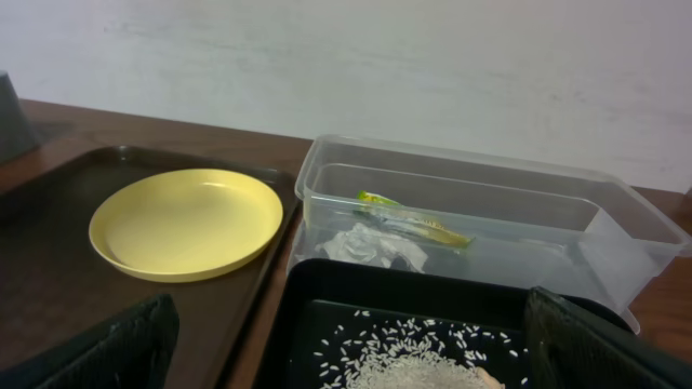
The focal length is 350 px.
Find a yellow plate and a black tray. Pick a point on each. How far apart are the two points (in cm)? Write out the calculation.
Yellow plate: pixel (186, 225), depth: about 37.6 cm
Black tray: pixel (66, 291), depth: about 29.0 cm
Offset across the image: about 7.9 cm
Depth offset = 37.6 - 29.0 = 8.6 cm
Straight-line distance = sqrt(offset across the image^2 + depth offset^2) = sqrt(7.9^2 + 8.6^2) = 11.7 cm
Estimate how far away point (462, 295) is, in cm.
29.0
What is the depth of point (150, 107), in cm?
61.6
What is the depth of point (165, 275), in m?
0.300
